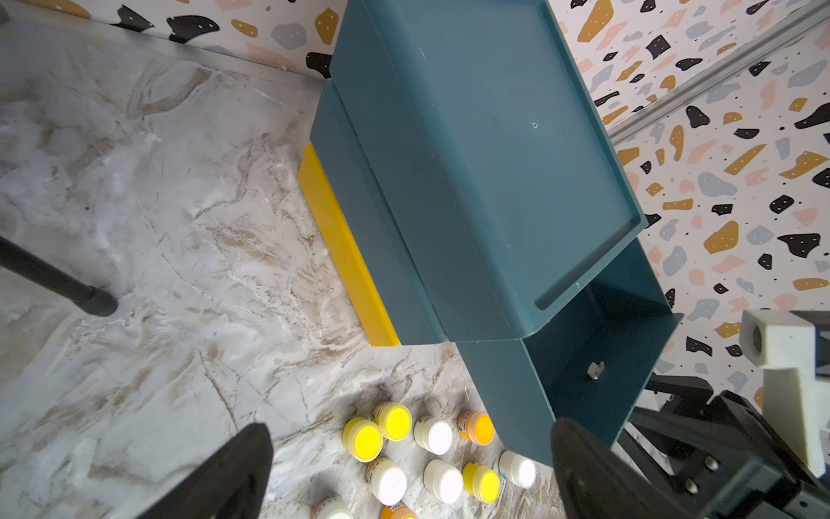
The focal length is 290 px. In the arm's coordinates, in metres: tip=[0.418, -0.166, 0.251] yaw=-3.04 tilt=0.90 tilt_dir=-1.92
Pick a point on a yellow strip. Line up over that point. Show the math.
Yellow strip: pixel (315, 186)
Where the gripper would land: (297, 392)
Error right in the image ≈ -0.012 m (measured parallel to the ground, though from here the point appears right of the landing spot)
Error up in the image ≈ 0.183 m
Image right, in the arm's axes = (cos(yaw), sin(yaw)) = (cos(-3.04), sin(-3.04)) = (-0.995, -0.101)
Image up, in the arm's axes = (-sin(yaw), cos(yaw)) = (0.101, -0.995)
Move = error right * image right + error up * image up = -0.012 * (-0.995, -0.101) + 0.183 * (0.101, -0.995) = (0.030, -0.181) m
New position = tip + move = (0.418, -0.166) + (0.030, -0.181) = (0.448, -0.347) m
Length of the move = sqrt(0.030^2 + (-0.181)^2) = 0.183 m
Lined up before the move (within 0.02 m)? 0.183 >= 0.02, so no
